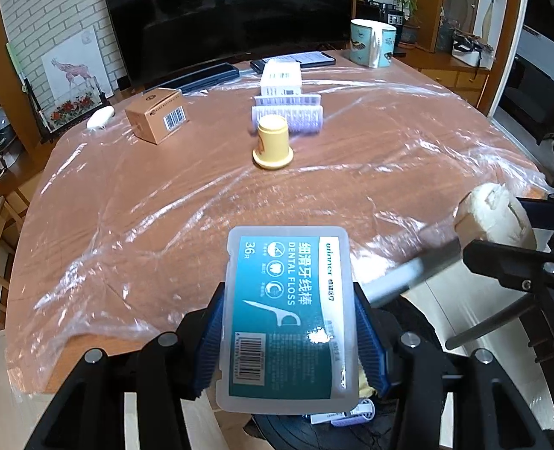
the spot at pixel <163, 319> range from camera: 6.3 inches
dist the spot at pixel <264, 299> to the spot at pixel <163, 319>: 4.0 inches
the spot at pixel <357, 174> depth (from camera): 8.9 inches
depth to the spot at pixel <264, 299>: 3.9 inches
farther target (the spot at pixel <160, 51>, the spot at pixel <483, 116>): the spot at pixel <160, 51>
